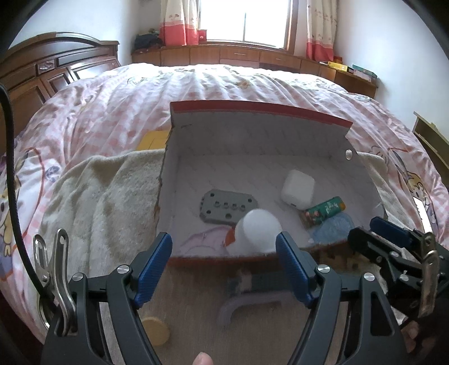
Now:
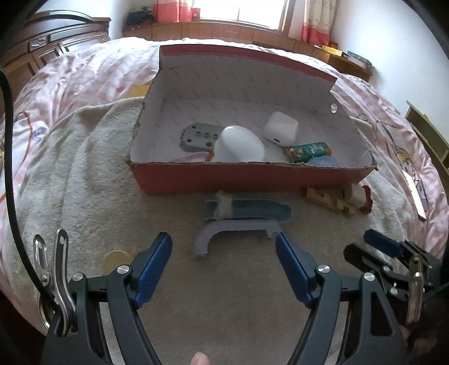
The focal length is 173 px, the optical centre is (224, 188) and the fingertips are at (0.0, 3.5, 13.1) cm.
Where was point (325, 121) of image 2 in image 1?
[340, 168]
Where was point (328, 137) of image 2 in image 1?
[342, 187]
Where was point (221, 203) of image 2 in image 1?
[242, 281]
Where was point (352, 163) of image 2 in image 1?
[364, 214]
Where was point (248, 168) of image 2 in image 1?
[267, 258]
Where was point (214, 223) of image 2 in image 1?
[236, 297]
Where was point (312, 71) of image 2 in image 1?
[328, 119]
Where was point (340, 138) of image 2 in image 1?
[355, 188]
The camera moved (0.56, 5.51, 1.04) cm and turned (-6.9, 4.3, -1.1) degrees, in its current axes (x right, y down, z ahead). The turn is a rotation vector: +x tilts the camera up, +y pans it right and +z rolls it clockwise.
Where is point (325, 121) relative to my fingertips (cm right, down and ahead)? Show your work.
Same point in image 1: (340, 168)
Lens distortion: too large to triangulate
Depth ≈ 25.4 cm
Right of the camera ≈ 17.9 cm
Down from the camera ≈ -12.0 cm
Offset = (right, down, depth) - fingertips = (17.9, -12.0, 25.4) - (0.0, 3.5, 13.1) = (17.9, -15.5, 12.3) cm
Would the fingertips close on that exact spot? no
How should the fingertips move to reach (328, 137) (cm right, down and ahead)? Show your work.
Same point in image 1: (342, 187)
Lens distortion: too large to triangulate
Depth ≈ 24.1 cm
Right of the camera ≈ 17.1 cm
Down from the camera ≈ -8.5 cm
Offset = (right, down, depth) - fingertips = (17.1, -8.5, 24.1) - (0.0, 3.5, 13.1) = (17.1, -12.0, 11.0) cm
Would the fingertips close on that exact spot? no
